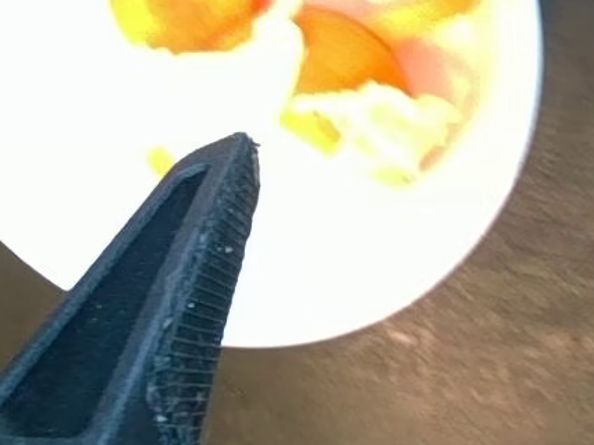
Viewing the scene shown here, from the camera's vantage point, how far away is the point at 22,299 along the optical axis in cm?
25.1

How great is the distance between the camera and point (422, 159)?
0.184 m

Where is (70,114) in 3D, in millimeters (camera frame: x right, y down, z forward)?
(-44, -22, 193)

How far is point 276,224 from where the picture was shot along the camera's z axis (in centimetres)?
20.6

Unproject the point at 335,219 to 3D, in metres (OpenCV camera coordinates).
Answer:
(0.009, -0.001, 0.196)

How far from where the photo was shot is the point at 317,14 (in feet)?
0.603

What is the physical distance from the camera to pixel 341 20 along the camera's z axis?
0.183m

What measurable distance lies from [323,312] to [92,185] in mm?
54

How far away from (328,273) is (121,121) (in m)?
0.054

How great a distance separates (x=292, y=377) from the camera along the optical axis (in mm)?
239

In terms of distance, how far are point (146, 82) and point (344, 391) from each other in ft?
0.307

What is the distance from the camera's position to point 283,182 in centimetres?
20.5

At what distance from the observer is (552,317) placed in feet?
0.692

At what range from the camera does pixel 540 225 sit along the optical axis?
0.663 ft

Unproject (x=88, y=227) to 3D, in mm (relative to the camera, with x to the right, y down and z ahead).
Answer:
(-40, 1, 192)
